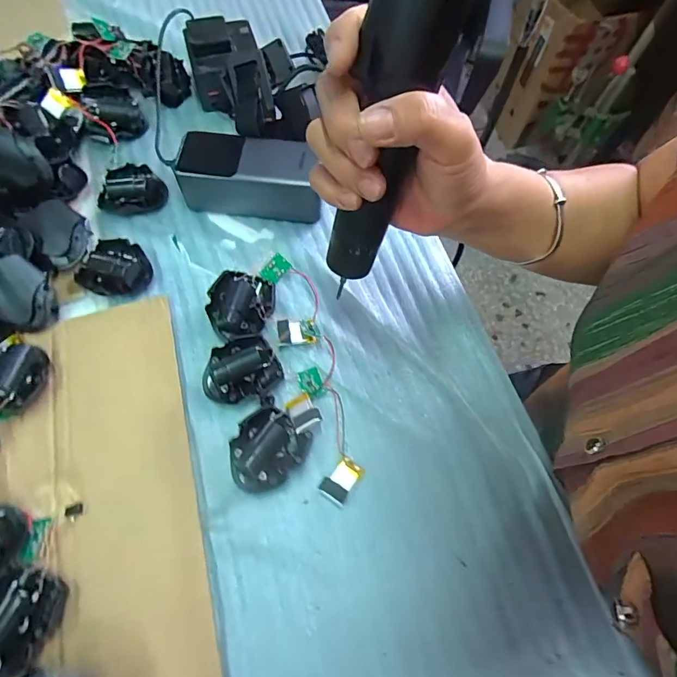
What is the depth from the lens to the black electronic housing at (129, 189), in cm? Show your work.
Opposite edges: (98, 194), (169, 194)
Real span across the line of sight: about 6.7 cm
Apparent span = 169 - 98 = 71 px
Focal length: about 430 px
Depth = focal length * real span / apparent span = 430 * 6.7 / 71 = 40.6 cm
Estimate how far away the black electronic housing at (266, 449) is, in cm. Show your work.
Opposite edges: (290, 417), (239, 487)
Real span across the line of sight: about 6.3 cm
Apparent span = sqrt((290 - 239)^2 + (487 - 417)^2) = 87 px
Depth = focal length * real span / apparent span = 430 * 6.3 / 87 = 31.1 cm
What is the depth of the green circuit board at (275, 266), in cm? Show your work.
Opposite edges: (285, 258), (264, 280)
Real span across the line of sight: about 2.7 cm
Apparent span = sqrt((285 - 264)^2 + (280 - 258)^2) = 30 px
Depth = focal length * real span / apparent span = 430 * 2.7 / 30 = 38.7 cm
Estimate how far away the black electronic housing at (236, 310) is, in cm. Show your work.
Opposite edges: (205, 306), (275, 305)
Real span across the line of sight: about 5.9 cm
Apparent span = sqrt((275 - 205)^2 + (306 - 305)^2) = 70 px
Depth = focal length * real span / apparent span = 430 * 5.9 / 70 = 36.2 cm
